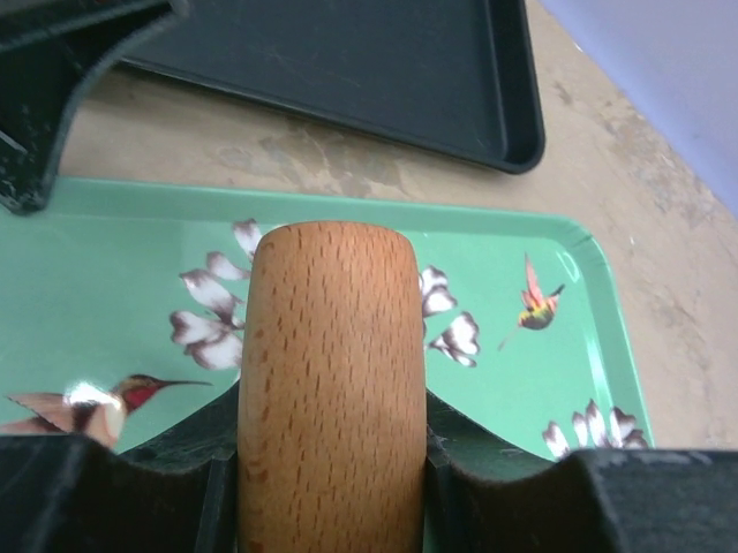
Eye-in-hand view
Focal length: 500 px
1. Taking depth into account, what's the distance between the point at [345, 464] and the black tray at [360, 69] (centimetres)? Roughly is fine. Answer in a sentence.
The point at [345, 464] and the black tray at [360, 69] sit about 29 cm from each other.
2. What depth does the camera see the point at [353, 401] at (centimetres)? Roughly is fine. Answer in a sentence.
The point at [353, 401] has a depth from the camera of 8 cm.
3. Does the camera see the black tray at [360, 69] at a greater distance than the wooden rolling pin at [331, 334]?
yes
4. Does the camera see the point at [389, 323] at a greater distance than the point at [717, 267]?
no
